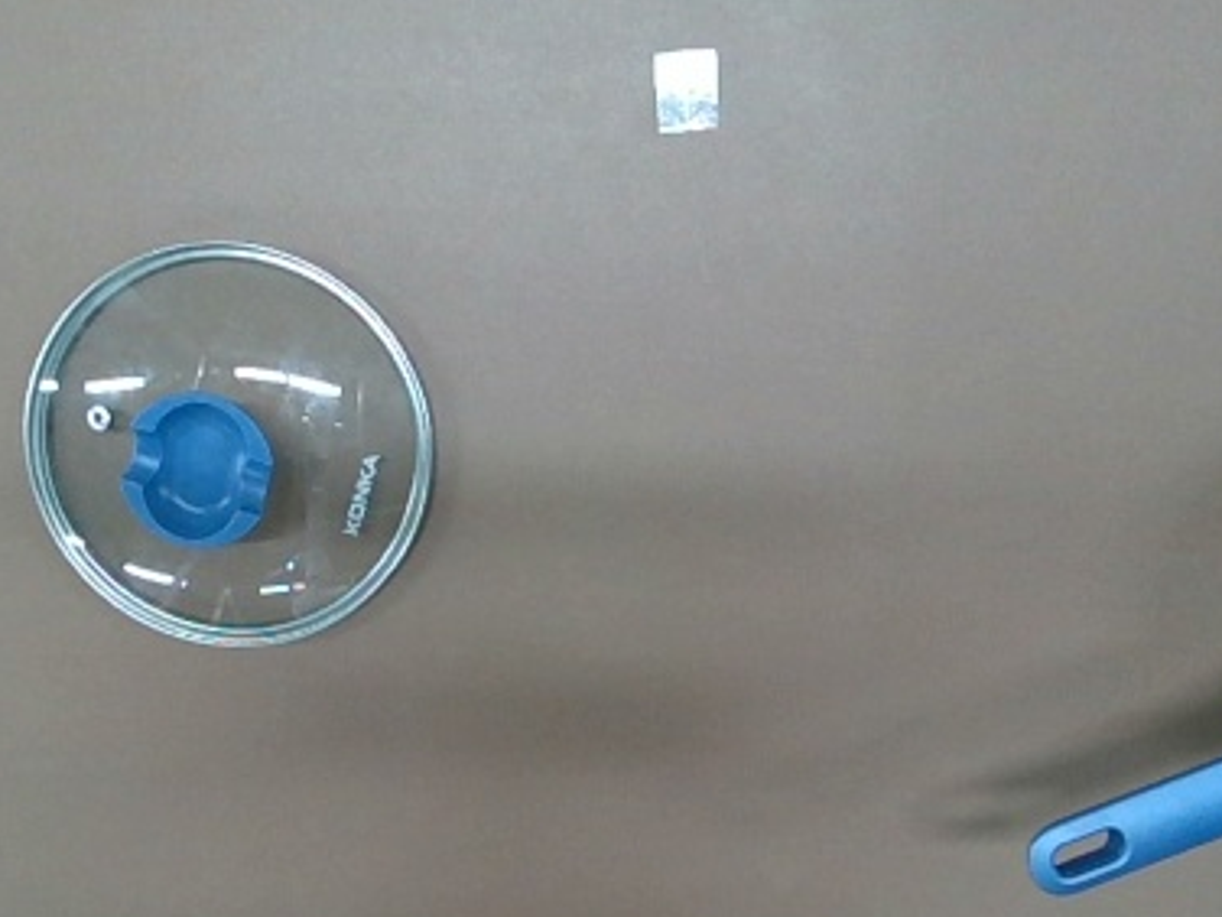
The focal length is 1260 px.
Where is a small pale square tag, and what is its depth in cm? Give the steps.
Location: (687, 89)
Edge pixels: (687, 50), (687, 131)
Size in pixels = 131 - 50 = 81 px
Actual size ≈ 3.1 cm
Distance = focal length * actual size / size in pixels = 1260 * 3.1 / 81 = 48.2 cm
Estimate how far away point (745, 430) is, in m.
0.53
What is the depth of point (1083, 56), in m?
0.49
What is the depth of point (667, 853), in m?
0.58
